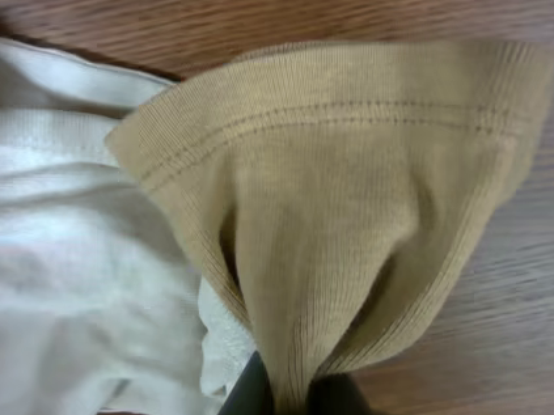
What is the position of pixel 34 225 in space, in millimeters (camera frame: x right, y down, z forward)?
(-70, 5, 127)

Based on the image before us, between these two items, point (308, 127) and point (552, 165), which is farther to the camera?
point (552, 165)

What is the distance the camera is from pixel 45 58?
0.122 m

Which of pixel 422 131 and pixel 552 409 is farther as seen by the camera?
pixel 552 409

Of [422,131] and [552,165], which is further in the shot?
[552,165]

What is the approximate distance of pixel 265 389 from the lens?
7.3cm

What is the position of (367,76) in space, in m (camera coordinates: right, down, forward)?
(0.025, -0.035, 0.114)

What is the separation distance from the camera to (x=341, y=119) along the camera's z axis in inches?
4.50

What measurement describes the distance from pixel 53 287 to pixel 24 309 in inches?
0.54

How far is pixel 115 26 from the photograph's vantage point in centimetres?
12.1

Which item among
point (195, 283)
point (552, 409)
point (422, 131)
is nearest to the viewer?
point (422, 131)

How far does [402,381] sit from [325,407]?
114 millimetres

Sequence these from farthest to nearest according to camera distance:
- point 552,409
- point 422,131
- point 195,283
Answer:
point 552,409 > point 195,283 > point 422,131

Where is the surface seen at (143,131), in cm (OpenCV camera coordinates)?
(-3.7, -2.1, 12.0)

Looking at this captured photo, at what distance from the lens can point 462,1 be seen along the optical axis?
0.392ft

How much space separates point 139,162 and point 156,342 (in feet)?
0.203

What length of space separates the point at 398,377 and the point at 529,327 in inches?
2.15

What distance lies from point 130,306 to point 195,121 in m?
0.064

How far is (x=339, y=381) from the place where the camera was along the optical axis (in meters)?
0.074

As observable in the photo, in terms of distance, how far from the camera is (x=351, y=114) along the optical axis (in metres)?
0.114

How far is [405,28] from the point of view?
12.2cm

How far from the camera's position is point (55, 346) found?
144mm

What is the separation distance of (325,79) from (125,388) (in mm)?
125
